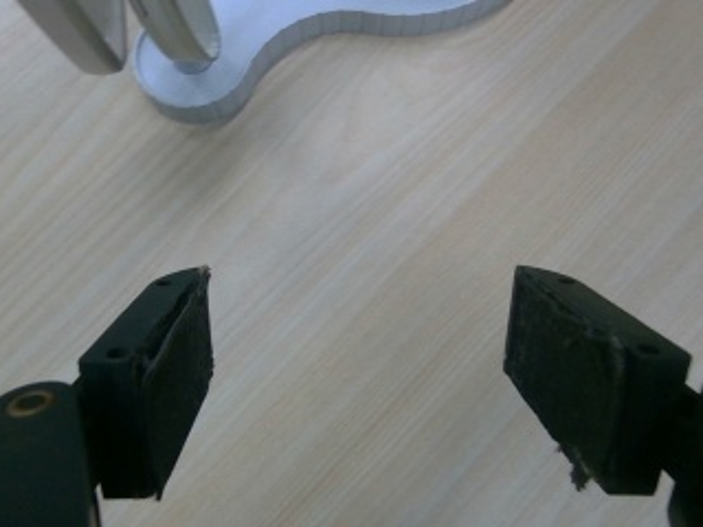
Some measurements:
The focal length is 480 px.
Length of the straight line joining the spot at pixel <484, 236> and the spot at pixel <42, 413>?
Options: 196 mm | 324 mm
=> 196 mm
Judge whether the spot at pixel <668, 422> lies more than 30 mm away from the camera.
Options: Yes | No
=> Yes
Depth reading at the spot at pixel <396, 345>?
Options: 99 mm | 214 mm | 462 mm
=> 214 mm
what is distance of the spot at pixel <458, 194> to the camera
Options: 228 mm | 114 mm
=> 228 mm
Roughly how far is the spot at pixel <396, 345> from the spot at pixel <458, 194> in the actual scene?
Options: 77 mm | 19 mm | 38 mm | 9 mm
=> 77 mm
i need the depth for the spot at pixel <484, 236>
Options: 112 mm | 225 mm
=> 225 mm
